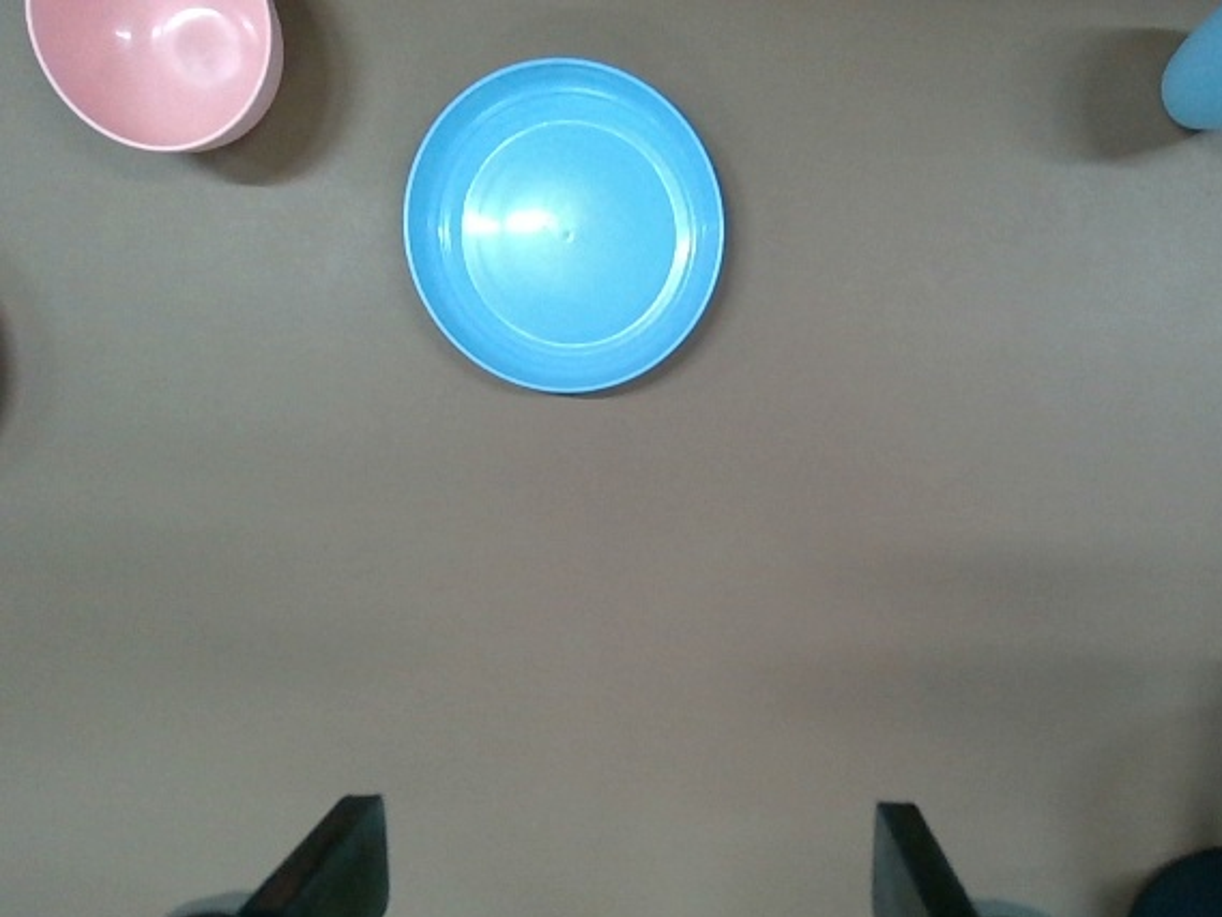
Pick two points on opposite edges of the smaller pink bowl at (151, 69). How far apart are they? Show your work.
True size ≈ 13.1 cm
Edges: (46, 76), (280, 76)
Size in pixels = 280 - 46 = 234 px
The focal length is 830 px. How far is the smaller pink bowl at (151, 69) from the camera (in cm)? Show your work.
Distance = focal length · true size / size in pixels = 830 · 13.1 / 234 = 46.5 cm
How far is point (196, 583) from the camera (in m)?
0.58
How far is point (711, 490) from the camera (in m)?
0.57
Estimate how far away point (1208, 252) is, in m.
0.54
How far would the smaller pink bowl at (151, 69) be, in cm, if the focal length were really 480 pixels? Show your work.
Distance = focal length · true size / size in pixels = 480 · 13.1 / 234 = 26.9 cm
